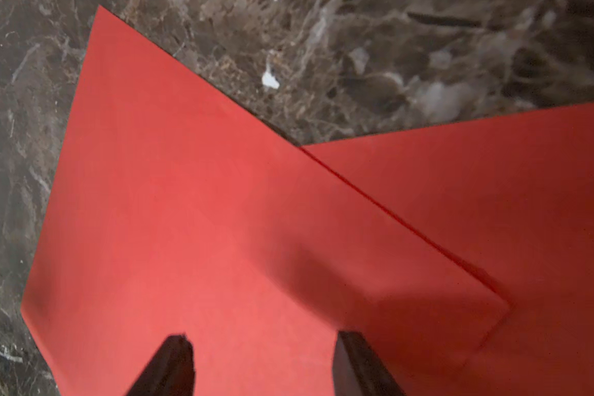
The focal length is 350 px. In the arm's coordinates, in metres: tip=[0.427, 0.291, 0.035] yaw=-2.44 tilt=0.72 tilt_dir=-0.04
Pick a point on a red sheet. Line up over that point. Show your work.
Red sheet: pixel (208, 234)
Going straight down, the gripper lands at: (294, 325)
Error right in the picture ≈ -0.037 m
Error up in the picture ≈ 0.022 m
Picture right, in the arm's axes = (cos(yaw), sin(yaw)) = (cos(-2.44), sin(-2.44)) = (-0.764, -0.645)
Picture up, in the arm's axes = (-sin(yaw), cos(yaw)) = (0.645, -0.764)
Move = error right × picture right + error up × picture up = -0.037 × (-0.764, -0.645) + 0.022 × (0.645, -0.764) = (0.042, 0.007) m
New position = tip + move = (0.427, 0.291) + (0.042, 0.007) = (0.469, 0.298) m
Distance to move = √(0.042² + 0.007²) = 0.043 m
Lined up to begin with (within 0.02 m)? 0.043 ≥ 0.02, so no
